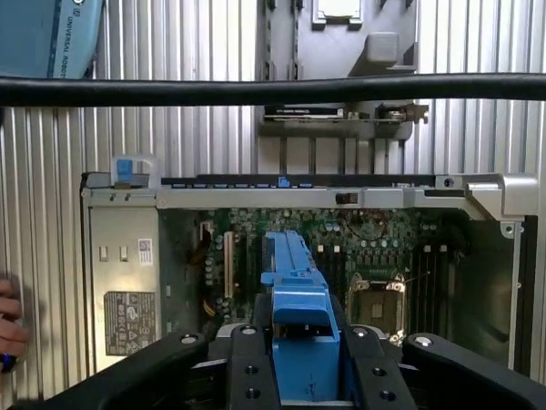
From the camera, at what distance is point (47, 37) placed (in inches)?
17.91

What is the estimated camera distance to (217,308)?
46.3cm

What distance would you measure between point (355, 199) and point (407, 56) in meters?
0.251

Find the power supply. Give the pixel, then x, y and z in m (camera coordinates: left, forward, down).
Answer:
[124,285], at (0.142, 0.337, 0.077)

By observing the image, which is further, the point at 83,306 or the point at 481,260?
the point at 83,306

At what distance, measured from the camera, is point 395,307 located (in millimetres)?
477

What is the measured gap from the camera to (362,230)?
0.474 m

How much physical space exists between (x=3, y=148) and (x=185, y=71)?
0.939 feet

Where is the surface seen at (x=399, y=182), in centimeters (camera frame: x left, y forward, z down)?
(-16.4, 46.8, -2.9)

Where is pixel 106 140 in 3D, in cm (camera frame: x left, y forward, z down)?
(23.1, 49.2, -8.9)

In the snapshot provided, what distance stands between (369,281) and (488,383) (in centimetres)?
40.0

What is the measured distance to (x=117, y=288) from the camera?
0.337 metres

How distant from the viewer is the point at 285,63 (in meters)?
0.471

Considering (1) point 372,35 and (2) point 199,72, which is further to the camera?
(2) point 199,72

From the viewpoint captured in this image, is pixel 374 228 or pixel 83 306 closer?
pixel 374 228

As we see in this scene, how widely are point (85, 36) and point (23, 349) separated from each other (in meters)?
0.439

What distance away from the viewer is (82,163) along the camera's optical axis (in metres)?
0.497

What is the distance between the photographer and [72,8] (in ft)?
1.470
